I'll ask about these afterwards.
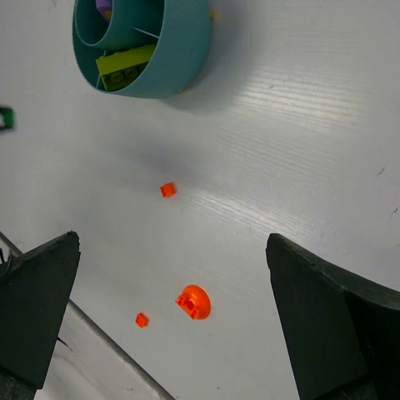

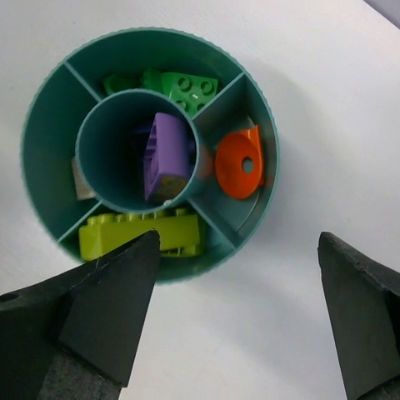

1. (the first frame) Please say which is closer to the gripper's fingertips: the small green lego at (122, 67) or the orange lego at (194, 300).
small green lego
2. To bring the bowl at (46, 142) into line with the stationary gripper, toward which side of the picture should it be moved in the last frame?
right
